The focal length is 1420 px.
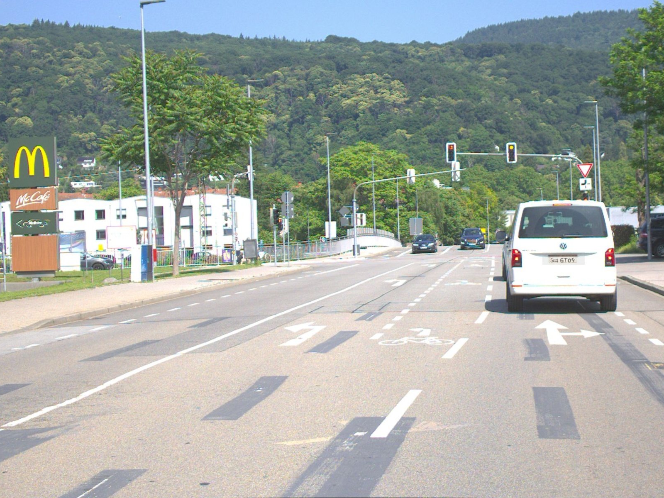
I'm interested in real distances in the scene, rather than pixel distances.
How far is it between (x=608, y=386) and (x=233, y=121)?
41319 millimetres

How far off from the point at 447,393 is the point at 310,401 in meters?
1.29

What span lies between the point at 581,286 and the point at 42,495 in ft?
54.9

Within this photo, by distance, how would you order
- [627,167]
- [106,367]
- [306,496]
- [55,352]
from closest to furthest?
[306,496]
[106,367]
[55,352]
[627,167]

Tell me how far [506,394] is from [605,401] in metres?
0.96

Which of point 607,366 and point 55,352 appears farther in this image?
point 55,352

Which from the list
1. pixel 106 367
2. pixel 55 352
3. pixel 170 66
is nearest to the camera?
pixel 106 367

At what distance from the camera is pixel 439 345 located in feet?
57.8

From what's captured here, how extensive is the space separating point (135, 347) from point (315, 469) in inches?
404

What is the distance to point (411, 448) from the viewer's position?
9530 millimetres

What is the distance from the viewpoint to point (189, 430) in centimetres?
1067

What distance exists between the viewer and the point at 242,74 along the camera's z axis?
183ft

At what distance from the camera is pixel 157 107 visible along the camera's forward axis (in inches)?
1830

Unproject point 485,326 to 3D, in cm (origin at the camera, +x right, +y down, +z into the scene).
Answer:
(223, 112, 2070)

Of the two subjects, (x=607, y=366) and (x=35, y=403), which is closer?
(x=35, y=403)

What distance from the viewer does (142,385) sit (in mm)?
14092

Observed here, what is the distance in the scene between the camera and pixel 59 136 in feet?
146

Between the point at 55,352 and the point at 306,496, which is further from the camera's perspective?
the point at 55,352

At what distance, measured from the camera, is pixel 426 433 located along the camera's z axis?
10294 millimetres

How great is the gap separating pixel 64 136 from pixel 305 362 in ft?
99.3

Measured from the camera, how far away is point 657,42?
2097 inches

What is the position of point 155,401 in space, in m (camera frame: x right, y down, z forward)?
(-1.57, 1.35, 12.70)

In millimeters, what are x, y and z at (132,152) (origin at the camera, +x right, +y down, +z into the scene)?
(-7644, -3647, 54549)
